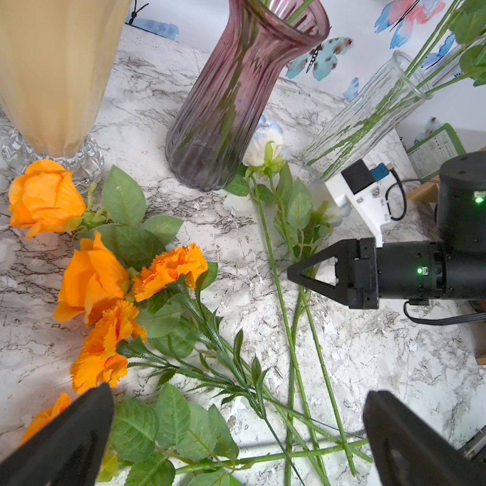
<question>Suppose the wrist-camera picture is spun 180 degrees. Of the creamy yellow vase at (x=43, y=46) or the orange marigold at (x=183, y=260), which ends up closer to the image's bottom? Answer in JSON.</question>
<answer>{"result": "the creamy yellow vase"}</answer>
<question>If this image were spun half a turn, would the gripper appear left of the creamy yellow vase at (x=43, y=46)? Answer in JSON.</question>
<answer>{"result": "yes"}</answer>
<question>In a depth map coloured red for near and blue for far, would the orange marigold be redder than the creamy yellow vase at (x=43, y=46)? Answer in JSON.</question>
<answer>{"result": "no"}</answer>
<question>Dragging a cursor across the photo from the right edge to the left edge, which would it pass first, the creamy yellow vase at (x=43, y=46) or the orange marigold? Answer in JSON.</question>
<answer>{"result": "the orange marigold"}</answer>
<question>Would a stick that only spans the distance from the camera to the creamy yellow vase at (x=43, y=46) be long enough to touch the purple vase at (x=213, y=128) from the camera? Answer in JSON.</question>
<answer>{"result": "no"}</answer>
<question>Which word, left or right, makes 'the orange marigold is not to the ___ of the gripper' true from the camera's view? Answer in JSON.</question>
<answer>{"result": "right"}</answer>
